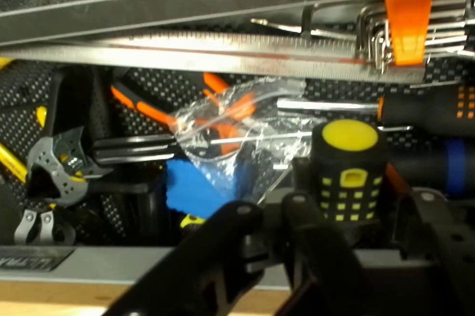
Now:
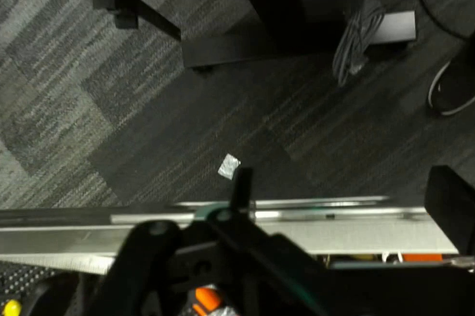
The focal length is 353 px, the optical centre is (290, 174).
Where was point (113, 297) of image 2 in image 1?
on the gripper
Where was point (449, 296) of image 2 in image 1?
on the gripper
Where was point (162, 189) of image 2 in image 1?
hidden
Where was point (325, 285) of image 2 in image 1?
on the gripper
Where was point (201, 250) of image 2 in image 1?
on the gripper
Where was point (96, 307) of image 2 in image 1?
on the gripper
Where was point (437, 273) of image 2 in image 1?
on the gripper
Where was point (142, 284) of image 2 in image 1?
on the gripper
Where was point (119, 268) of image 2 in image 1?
on the gripper
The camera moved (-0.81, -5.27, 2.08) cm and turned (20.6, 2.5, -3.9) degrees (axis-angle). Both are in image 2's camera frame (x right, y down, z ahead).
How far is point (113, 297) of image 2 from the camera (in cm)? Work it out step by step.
Match in image 1: it moves with the camera, so can't triangulate
Depth by eye ≈ 8.0 cm
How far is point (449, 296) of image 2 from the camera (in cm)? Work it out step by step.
Match in image 1: it moves with the camera, so can't triangulate
Depth by eye ≈ 8.2 cm
